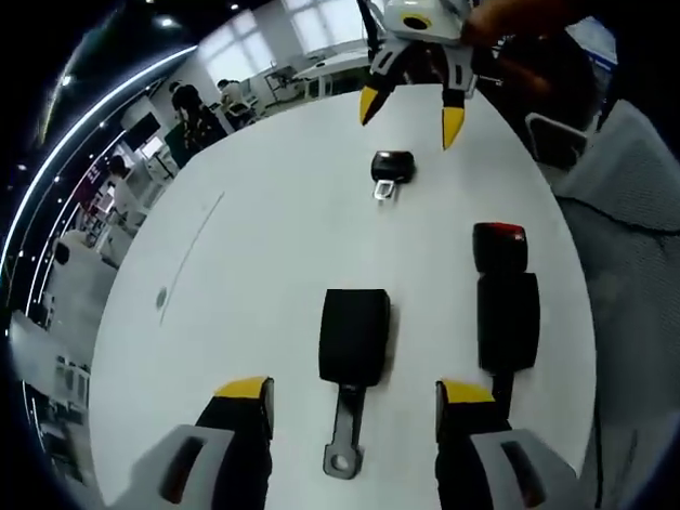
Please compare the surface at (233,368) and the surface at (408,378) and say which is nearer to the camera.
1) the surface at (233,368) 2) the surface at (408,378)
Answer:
2) the surface at (408,378)
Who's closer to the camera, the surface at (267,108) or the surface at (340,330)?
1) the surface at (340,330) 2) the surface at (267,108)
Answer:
1) the surface at (340,330)
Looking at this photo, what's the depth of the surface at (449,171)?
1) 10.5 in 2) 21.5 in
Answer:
1) 10.5 in
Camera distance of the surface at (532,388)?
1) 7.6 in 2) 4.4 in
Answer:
2) 4.4 in
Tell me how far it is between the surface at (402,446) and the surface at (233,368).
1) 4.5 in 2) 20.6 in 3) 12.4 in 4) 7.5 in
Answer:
4) 7.5 in
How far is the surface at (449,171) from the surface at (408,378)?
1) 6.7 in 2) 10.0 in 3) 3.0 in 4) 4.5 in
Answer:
2) 10.0 in
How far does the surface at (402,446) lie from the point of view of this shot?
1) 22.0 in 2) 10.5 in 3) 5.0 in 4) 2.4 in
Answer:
3) 5.0 in
